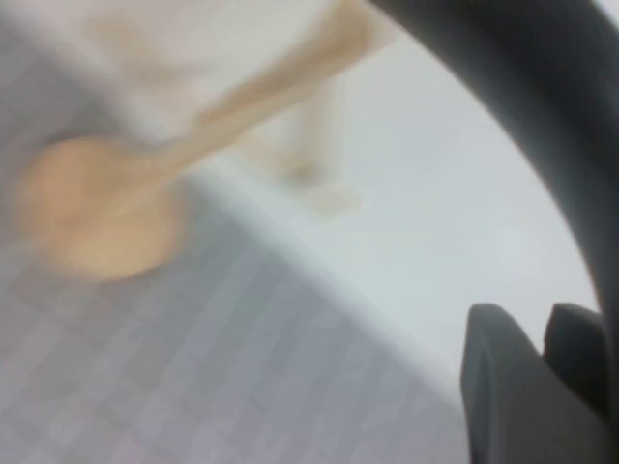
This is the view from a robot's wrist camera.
The distance from the camera to the surface at (369, 246) comes out to 582 mm.
The image puts the stand at pixel (106, 207) at a depth of 466 mm.
The depth of the surface at (553, 360) minus the depth of the surface at (556, 411) comes out to 38 mm.
From the camera's viewpoint, the closer of the surface at (321, 444) and the surface at (148, 400) is the surface at (148, 400).
Along the camera's viewing axis, the surface at (226, 407) is 476 mm out.
distance from the surface at (556, 411) to the surface at (553, 360) is roughly 42 mm
The image puts the surface at (36, 283) at a depth of 427 mm.
